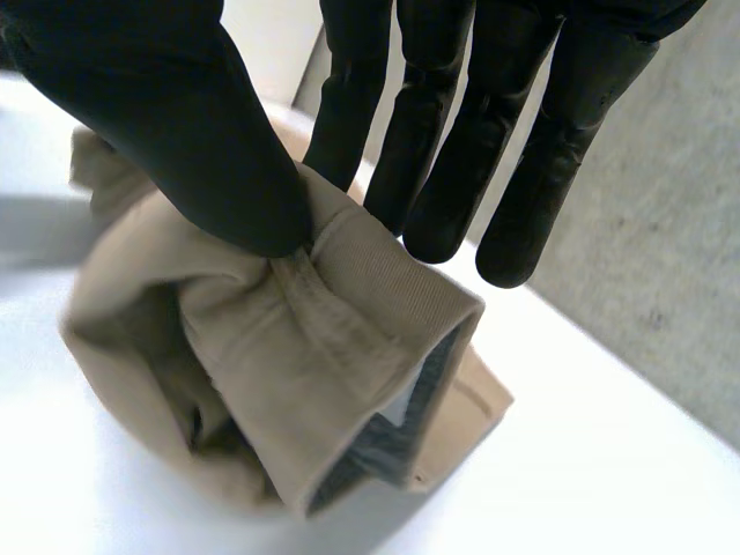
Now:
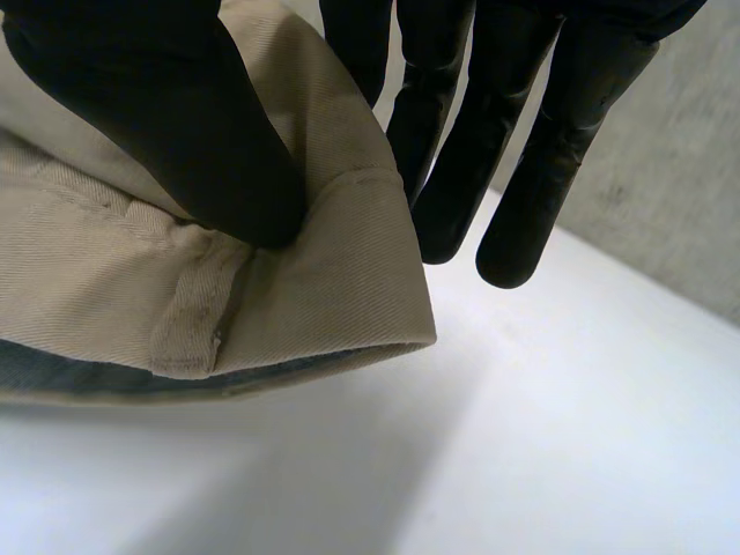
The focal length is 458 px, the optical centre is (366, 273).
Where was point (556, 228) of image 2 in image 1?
[593, 341]
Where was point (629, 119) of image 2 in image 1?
[675, 253]
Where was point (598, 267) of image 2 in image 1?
[627, 388]
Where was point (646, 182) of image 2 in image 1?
[687, 314]
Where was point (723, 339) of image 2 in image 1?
out of view
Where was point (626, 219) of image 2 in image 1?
[663, 345]
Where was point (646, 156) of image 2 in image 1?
[689, 290]
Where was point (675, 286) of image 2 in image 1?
[708, 420]
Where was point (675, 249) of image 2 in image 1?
[710, 384]
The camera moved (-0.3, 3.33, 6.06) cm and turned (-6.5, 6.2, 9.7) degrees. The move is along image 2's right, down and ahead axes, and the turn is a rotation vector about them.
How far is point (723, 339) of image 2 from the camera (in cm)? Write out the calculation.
Match in image 1: out of view, so can't triangulate
Depth ≈ 49.8 cm
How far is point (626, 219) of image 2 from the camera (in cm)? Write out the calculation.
Match in image 1: (663, 345)
Lens distortion: small
Corrected for the turn = (663, 345) rotated by (6.5, -6.2, -9.7) degrees = (599, 246)
Disparity in x = 599 - 626 = -27 px
Pixels from centre = 599 - 366 = 233 px
Depth = (focal length × move right - pixels from centre × move ahead) / disparity = (458 × (-0.3) - 233 × 6.06) / (-27) = (-137.4 - 1411.98) / (-27) = -1549.38 / (-27) = 57.4 cm
